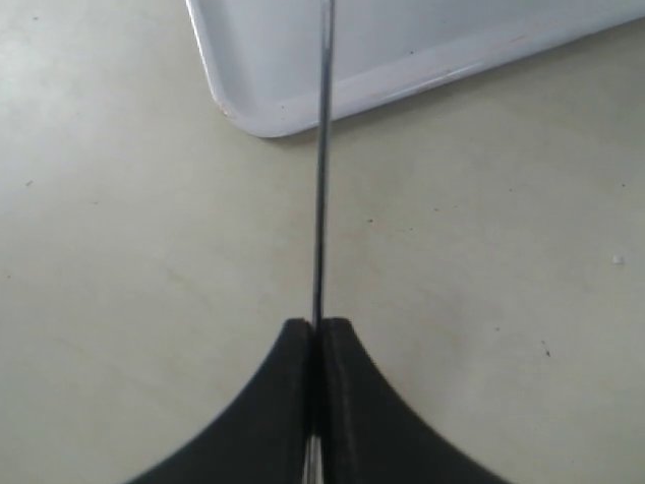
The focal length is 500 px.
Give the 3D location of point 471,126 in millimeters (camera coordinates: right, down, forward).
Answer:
(67, -52, 225)

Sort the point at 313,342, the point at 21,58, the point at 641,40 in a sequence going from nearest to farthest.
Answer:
the point at 313,342, the point at 641,40, the point at 21,58

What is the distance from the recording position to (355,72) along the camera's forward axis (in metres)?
0.233

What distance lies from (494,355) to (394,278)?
5.4 cm

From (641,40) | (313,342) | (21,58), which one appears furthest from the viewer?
(21,58)

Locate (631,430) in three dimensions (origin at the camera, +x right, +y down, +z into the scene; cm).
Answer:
(12.6, 7.7, 21.0)

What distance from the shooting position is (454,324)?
223mm

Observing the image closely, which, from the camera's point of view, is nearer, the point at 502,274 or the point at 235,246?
the point at 502,274

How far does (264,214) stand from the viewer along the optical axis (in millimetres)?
240

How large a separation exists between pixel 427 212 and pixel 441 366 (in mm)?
68

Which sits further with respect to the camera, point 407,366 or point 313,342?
point 407,366

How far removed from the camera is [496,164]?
22.3 cm

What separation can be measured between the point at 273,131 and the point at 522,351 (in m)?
0.147

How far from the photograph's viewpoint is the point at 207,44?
242mm

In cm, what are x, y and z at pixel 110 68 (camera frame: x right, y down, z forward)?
(-10.9, -8.9, 25.7)

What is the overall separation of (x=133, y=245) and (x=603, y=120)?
22.4cm

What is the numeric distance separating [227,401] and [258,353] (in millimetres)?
27

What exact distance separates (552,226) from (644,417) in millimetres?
85

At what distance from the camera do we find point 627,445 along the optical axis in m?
0.210

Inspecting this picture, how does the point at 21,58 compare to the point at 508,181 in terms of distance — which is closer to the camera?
the point at 508,181

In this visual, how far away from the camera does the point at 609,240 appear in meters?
0.214

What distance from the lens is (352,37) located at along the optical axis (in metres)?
0.234

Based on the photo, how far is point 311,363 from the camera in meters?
0.097
